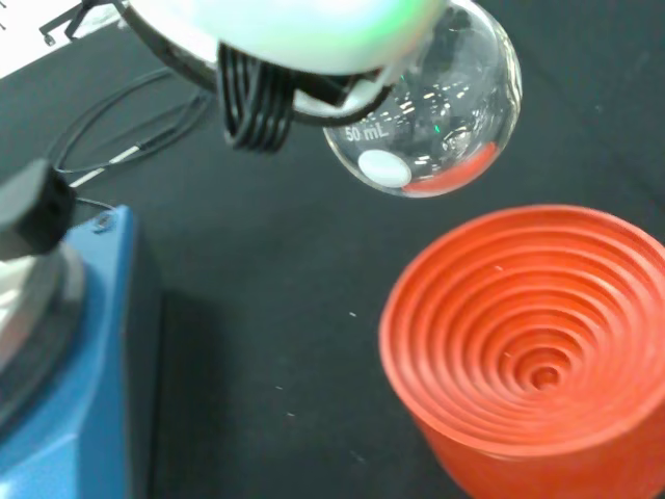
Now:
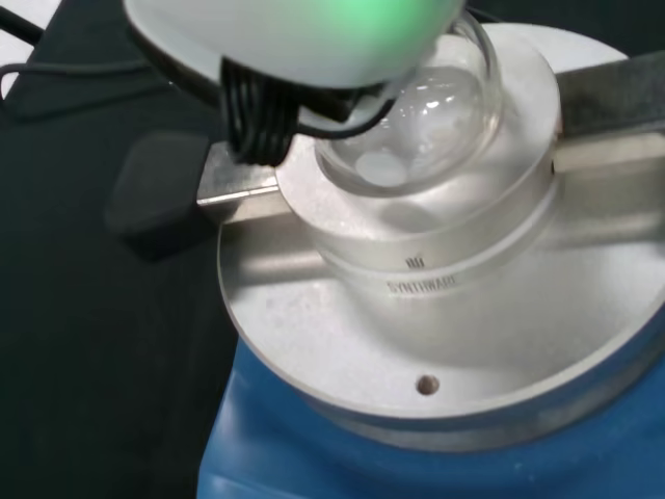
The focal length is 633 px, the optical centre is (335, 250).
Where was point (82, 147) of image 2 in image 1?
out of view
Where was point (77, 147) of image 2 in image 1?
out of view
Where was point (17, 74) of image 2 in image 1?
out of view
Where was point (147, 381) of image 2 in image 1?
out of view
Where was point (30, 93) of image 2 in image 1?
out of view
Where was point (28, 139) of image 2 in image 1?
out of view
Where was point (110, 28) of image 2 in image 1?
out of view
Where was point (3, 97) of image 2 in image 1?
out of view
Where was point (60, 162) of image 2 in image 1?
out of view
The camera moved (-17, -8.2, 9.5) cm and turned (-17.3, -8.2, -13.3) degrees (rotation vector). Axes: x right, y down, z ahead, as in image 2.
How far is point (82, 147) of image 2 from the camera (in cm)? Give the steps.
In image 1: out of view, so can't triangulate
Depth by eye ≈ 41.8 cm
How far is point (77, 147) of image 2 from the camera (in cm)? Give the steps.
In image 1: out of view, so can't triangulate
Depth by eye ≈ 42.0 cm
